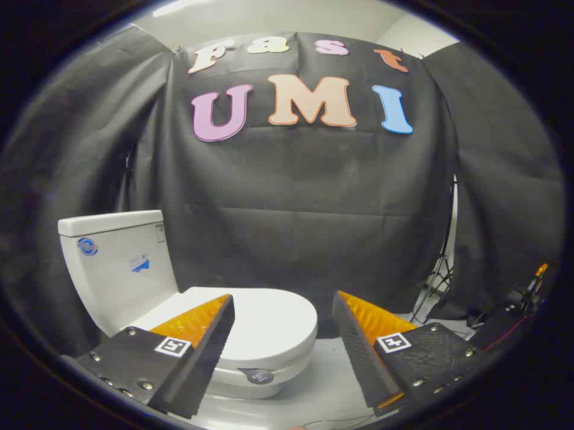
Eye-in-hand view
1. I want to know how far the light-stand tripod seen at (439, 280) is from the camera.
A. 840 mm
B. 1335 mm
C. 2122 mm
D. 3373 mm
A
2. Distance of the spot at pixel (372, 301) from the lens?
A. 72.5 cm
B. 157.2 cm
A
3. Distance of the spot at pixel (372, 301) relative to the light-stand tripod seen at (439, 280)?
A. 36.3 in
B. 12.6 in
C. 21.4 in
C
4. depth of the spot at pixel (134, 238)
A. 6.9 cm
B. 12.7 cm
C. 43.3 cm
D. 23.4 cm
C
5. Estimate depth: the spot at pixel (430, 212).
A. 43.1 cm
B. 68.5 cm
B
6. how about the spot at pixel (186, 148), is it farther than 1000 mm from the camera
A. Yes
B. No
B
